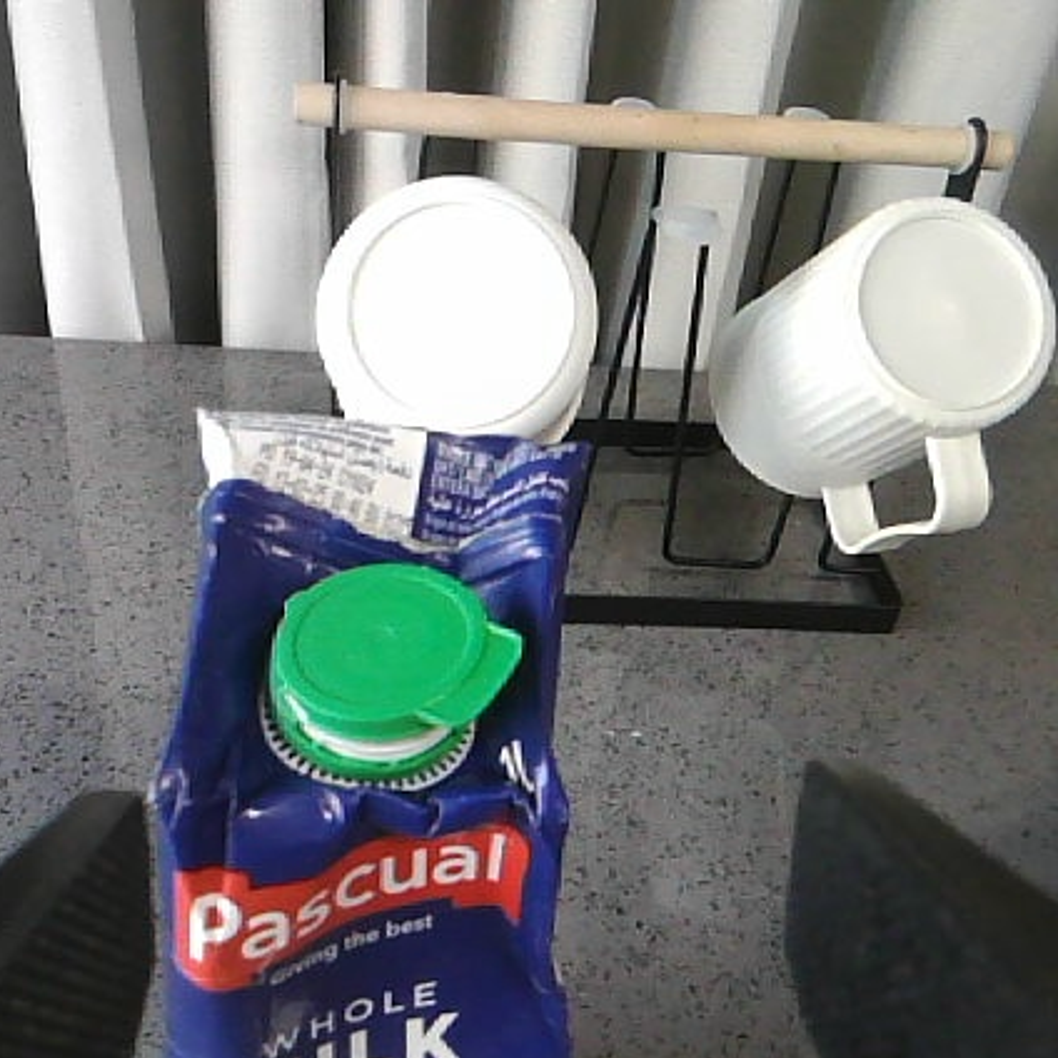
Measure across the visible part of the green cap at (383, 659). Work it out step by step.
Actual size: about 3.2 cm
Edges: (305, 757), (450, 576)
Size in pixels = sqrt((450 - 305)^2 + (757 - 576)^2) = 232 px
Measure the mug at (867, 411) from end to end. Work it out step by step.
Actual size: about 11.1 cm
Edges: (770, 483), (1045, 280)
Size in pixels = sqrt((1045 - 770)^2 + (483 - 280)^2) = 342 px
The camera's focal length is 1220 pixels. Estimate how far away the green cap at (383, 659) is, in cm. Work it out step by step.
Distance = focal length * actual size / size in pixels = 1220 * 3.2 / 232 = 16.8 cm
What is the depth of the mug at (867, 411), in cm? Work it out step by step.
Distance = focal length * actual size / size in pixels = 1220 * 11.1 / 342 = 39.6 cm
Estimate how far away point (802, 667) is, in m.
0.458
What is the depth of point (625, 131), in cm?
40.8
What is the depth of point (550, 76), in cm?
51.8
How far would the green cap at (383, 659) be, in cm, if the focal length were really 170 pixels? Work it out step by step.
Distance = focal length * actual size / size in pixels = 170 * 3.2 / 232 = 2.3 cm
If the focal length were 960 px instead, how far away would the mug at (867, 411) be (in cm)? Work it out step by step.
Distance = focal length * actual size / size in pixels = 960 * 11.1 / 342 = 31.2 cm
